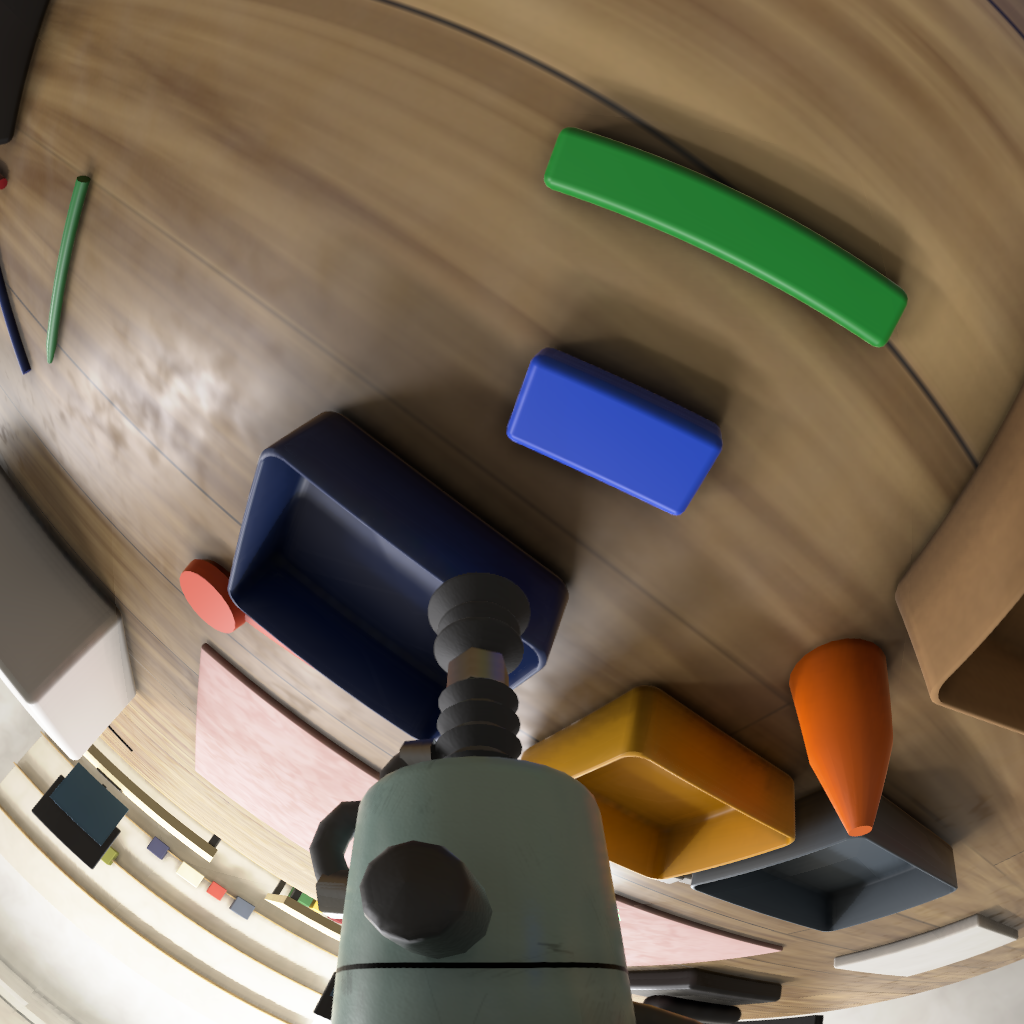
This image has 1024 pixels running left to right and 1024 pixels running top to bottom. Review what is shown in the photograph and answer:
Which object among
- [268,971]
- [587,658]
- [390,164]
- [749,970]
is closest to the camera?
[390,164]

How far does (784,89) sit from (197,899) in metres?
5.942

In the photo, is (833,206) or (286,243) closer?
(833,206)

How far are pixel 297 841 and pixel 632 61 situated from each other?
1.011 meters

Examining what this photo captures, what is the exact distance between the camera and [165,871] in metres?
3.275

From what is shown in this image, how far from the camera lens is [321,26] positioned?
12.4 centimetres

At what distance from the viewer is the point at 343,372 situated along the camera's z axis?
20.4cm

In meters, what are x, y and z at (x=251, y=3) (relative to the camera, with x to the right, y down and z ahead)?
(-0.112, -0.219, 0.119)

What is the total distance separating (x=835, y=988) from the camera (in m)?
0.629

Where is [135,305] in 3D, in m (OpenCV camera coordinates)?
(-0.217, -0.119, 0.221)

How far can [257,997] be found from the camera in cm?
286.1

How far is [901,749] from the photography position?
218mm

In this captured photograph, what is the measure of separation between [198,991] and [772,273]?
6.031 metres

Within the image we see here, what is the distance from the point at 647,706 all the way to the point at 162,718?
0.758 m

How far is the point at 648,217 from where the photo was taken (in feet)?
0.423

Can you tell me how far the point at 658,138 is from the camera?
4.91 inches

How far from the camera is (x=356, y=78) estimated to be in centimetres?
13.5

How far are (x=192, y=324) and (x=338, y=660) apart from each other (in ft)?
0.646

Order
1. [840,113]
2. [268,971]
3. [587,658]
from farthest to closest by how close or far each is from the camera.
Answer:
1. [268,971]
2. [587,658]
3. [840,113]

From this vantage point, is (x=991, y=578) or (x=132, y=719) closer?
(x=991, y=578)

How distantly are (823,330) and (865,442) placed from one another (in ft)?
0.146

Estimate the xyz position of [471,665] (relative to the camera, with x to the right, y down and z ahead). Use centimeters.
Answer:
(-0.8, 3.1, 9.8)

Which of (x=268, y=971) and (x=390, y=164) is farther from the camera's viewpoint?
(x=268, y=971)
